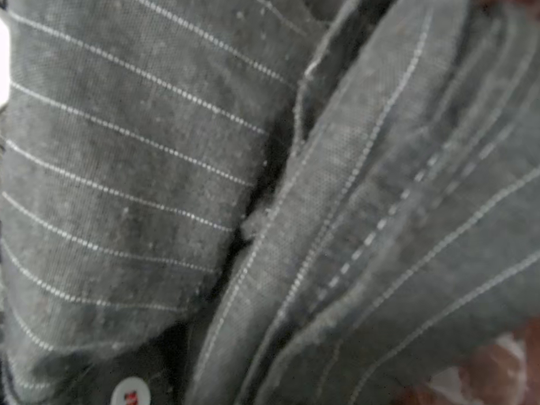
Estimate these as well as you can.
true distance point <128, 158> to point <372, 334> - 5.6 cm
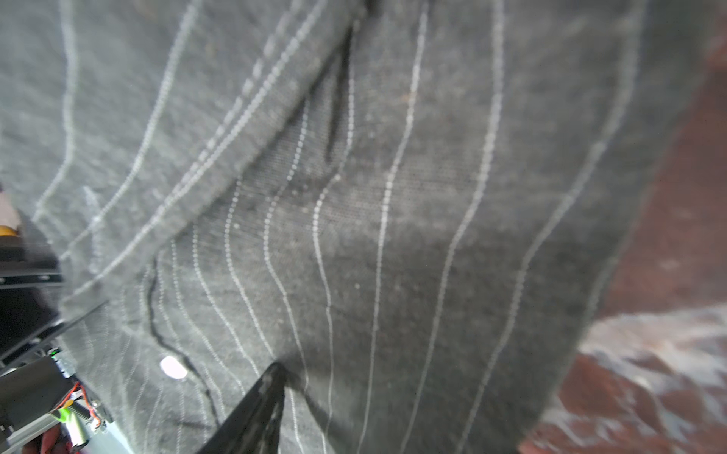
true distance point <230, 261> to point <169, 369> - 8.9 cm
